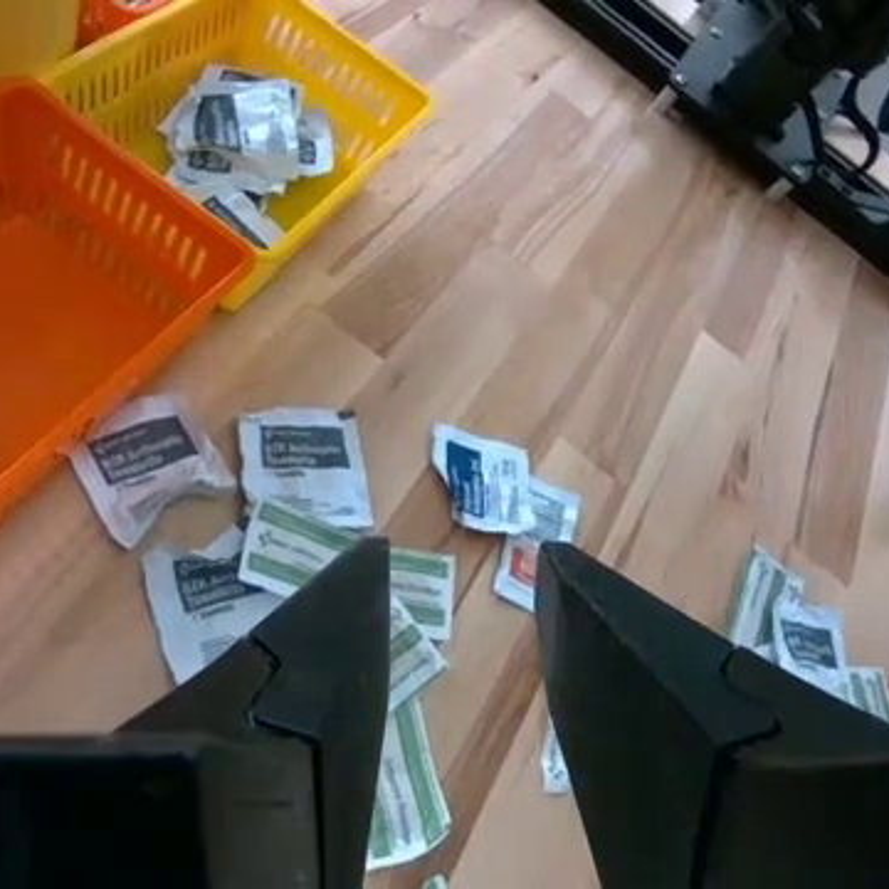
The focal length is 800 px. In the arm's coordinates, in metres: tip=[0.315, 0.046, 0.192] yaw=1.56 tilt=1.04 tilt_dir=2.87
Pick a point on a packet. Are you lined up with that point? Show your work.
Packet: pixel (146, 460)
Going straight down, the gripper lands at: (187, 837)
Gap right in the picture: about -0.037 m
Gap up in the picture: about 0.125 m
Picture right, in the arm's axes = (cos(yaw), sin(yaw)) = (cos(1.56), sin(1.56)) = (0.011, 1.000)
Picture up, in the arm's axes = (-sin(yaw), cos(yaw)) = (-1.000, 0.011)
Move = gap right * picture right + gap up * picture up = -0.037 * (0.011, 1.000) + 0.125 * (-1.000, 0.011) = (-0.125, -0.036) m
New position = tip + move = (0.315, 0.046) + (-0.125, -0.036) = (0.190, 0.010) m
Distance to move = sqrt((-0.125)^2 + (-0.036)^2) = 0.130 m
Lined up (within 0.02 m)? 0.130 >= 0.02, so no
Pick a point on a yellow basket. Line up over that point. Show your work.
Yellow basket: pixel (129, 75)
Going straight down, the gripper lands at: (187, 837)
Gap right in the picture: about -0.083 m
Gap up in the picture: about 0.280 m
Picture right, in the arm's axes = (cos(yaw), sin(yaw)) = (cos(1.56), sin(1.56)) = (0.011, 1.000)
Picture up, in the arm's axes = (-sin(yaw), cos(yaw)) = (-1.000, 0.011)
Move = gap right * picture right + gap up * picture up = -0.083 * (0.011, 1.000) + 0.280 * (-1.000, 0.011) = (-0.281, -0.080) m
New position = tip + move = (0.315, 0.046) + (-0.281, -0.080) = (0.034, -0.034) m
Distance to move = sqrt((-0.281)^2 + (-0.080)^2) = 0.292 m
Lined up already (within 0.02 m)? 0.292 >= 0.02, so no
